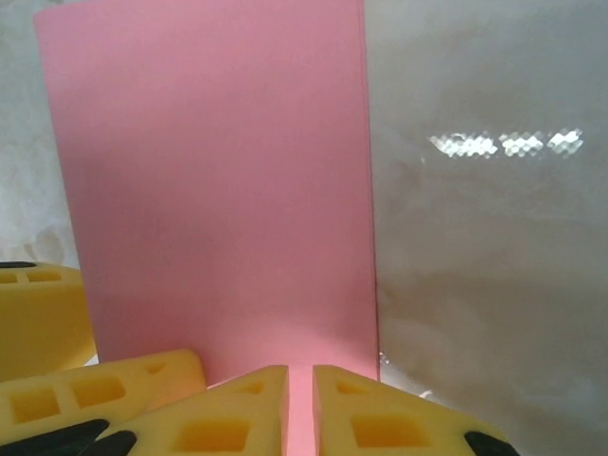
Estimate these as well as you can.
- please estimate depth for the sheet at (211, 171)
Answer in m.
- Roughly 0.109 m from the viewpoint.
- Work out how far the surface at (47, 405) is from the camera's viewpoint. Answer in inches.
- It's roughly 3.5 in from the lens.
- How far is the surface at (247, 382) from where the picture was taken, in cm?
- It's roughly 8.1 cm from the lens.
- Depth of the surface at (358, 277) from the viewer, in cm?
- Depth: 9.8 cm.
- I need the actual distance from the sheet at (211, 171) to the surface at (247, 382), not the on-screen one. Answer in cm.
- The distance is about 5.3 cm.
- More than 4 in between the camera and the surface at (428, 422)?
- no
